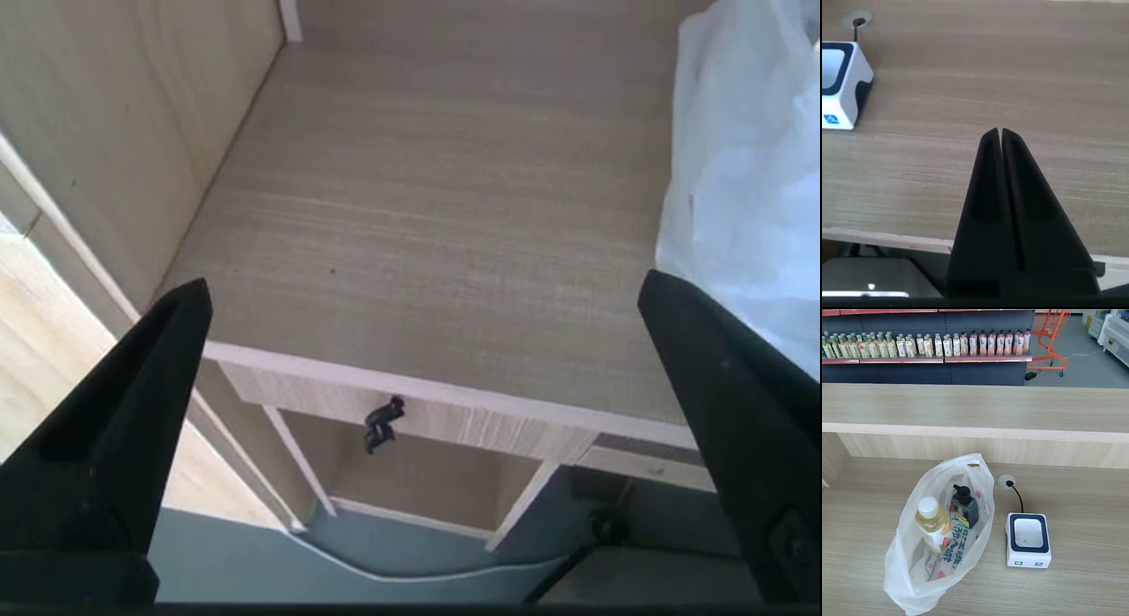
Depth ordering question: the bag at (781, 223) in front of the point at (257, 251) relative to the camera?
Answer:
Yes.
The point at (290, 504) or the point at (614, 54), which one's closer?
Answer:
The point at (614, 54) is in front.
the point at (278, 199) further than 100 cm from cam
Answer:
No.
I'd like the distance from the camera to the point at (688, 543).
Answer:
Approximately 96.4 cm.
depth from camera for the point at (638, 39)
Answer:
Roughly 54.7 cm from the viewpoint.
